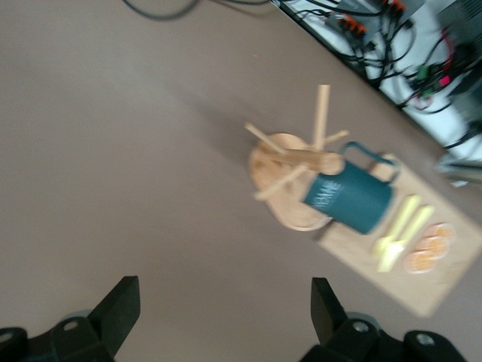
* **jaw tip to the rack at (x=290, y=177) distance (cm):** 25
* **jaw tip to the cup at (x=349, y=198) distance (cm):** 23
